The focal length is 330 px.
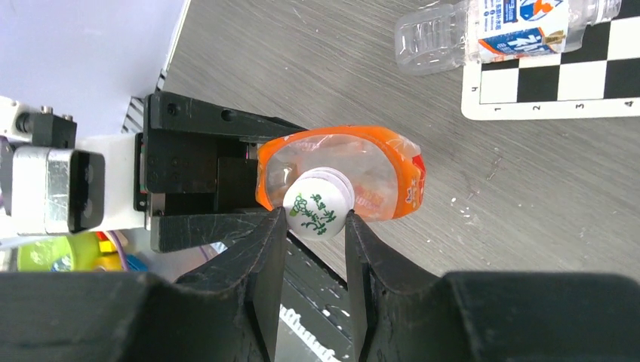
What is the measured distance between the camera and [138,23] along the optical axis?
24.90 inches

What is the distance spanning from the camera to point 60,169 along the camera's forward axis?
0.150m

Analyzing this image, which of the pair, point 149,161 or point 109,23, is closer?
point 149,161

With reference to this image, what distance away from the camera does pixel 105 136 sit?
0.189 metres

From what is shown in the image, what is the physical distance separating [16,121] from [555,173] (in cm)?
44.0

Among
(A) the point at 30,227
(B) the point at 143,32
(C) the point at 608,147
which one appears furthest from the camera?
(B) the point at 143,32

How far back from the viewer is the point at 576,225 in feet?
1.115

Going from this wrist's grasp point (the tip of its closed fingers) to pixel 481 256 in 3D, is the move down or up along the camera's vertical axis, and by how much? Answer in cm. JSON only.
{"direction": "down", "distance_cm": 7.3}

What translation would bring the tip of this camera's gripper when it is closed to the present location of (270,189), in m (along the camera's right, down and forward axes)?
(-0.028, -0.012, 0.049)

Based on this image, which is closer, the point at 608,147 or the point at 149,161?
the point at 149,161

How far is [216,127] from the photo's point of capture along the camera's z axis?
0.205 m

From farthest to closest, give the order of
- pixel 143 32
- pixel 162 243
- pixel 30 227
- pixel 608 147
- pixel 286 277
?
pixel 143 32, pixel 286 277, pixel 608 147, pixel 162 243, pixel 30 227

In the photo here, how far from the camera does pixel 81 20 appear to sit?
561mm

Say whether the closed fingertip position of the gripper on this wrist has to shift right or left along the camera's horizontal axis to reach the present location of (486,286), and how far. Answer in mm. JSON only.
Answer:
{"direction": "right", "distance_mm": 20}

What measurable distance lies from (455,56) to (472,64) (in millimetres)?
53

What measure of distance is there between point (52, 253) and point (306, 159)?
104.3 cm

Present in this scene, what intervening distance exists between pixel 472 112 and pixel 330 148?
0.268 meters

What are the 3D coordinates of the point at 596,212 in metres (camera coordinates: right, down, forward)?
(0.282, 0.031, 0.331)

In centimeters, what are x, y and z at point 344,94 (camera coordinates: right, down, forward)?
(3.2, -12.4, 46.3)

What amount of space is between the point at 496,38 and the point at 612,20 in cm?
11.6

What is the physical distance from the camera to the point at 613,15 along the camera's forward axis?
30.1cm

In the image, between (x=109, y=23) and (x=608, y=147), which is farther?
(x=109, y=23)

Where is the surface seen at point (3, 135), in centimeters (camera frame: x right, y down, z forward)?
(-14.9, -2.2, 15.2)

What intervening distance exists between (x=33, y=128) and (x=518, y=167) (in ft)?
1.357

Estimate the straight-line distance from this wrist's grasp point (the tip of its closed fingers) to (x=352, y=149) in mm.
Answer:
53

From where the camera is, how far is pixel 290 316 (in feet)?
1.769

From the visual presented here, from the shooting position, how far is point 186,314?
0.045m
